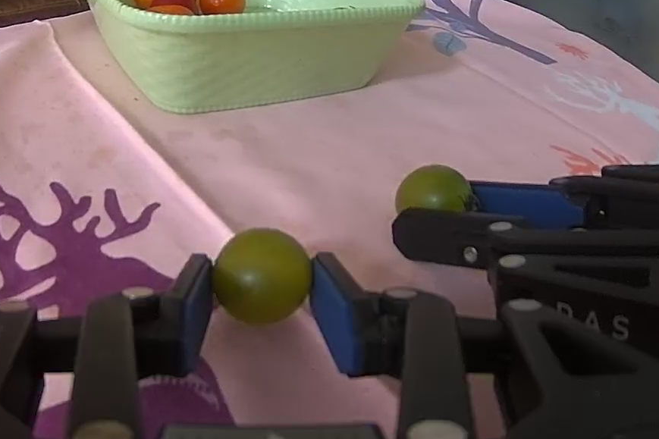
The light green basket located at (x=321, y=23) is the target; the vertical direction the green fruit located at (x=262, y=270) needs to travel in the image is up.
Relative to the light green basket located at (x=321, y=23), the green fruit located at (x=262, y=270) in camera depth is closer.
